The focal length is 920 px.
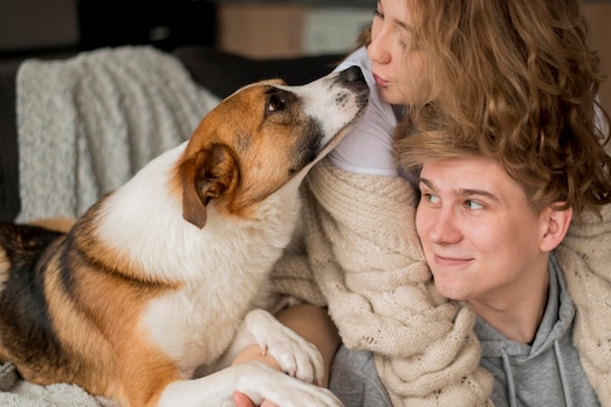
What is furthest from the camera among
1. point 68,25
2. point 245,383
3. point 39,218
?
point 68,25

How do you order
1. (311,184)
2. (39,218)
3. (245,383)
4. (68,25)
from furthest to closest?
(68,25) → (39,218) → (311,184) → (245,383)

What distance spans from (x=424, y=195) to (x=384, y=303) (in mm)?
217

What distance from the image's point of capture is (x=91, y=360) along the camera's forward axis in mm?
1805

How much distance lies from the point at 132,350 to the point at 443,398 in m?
0.57

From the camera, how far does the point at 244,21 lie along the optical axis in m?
5.01

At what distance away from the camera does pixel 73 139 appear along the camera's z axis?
2.34 m

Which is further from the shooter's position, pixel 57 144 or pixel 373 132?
pixel 57 144

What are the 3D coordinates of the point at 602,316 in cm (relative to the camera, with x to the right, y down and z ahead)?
(58, 22, 180)

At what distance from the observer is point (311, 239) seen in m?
1.88

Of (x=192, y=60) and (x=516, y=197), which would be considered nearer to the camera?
(x=516, y=197)

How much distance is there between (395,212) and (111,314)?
57 cm

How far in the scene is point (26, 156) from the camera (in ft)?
7.63

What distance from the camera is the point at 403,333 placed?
1649mm

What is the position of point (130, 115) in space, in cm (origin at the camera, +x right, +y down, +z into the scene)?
(-46, -23, 246)

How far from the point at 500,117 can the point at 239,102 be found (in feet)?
1.59

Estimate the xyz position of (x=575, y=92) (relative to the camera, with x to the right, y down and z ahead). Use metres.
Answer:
(0.49, -0.20, 1.68)

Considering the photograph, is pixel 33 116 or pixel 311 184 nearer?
pixel 311 184

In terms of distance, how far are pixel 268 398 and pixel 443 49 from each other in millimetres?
664

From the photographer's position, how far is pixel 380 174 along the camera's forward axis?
1747mm

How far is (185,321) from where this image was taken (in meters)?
1.72

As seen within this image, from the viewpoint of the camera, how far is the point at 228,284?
1.77 meters

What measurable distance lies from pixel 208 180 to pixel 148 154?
2.61 feet
